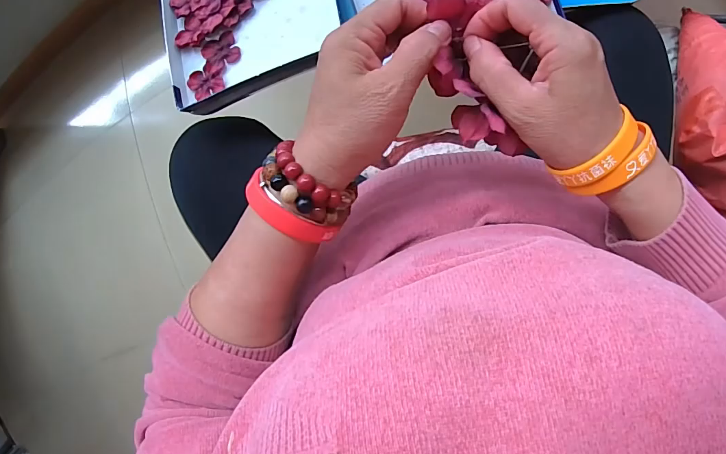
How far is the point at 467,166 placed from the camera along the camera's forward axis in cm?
30.7

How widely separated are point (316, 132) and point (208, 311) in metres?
0.130

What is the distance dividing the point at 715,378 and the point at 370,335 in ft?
0.453

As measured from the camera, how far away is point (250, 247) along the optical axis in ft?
0.810

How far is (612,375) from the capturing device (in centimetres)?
11.9

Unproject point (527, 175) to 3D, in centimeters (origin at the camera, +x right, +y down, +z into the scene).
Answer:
(11.7, -4.0, 28.8)

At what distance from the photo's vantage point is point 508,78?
198mm

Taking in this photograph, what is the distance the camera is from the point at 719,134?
18.28 inches

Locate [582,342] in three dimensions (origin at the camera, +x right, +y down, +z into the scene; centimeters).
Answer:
(7.7, 4.0, 13.0)

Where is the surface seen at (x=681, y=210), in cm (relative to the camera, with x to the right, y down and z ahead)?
(18.0, -1.6, 19.1)

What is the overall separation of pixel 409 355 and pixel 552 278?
0.068 m

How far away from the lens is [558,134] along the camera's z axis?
19.2 centimetres

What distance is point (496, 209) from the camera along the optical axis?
0.867 feet

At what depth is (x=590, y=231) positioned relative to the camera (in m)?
0.257

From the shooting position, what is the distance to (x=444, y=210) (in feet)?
0.896

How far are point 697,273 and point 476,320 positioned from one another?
0.569 feet

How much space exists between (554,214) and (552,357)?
0.151 meters
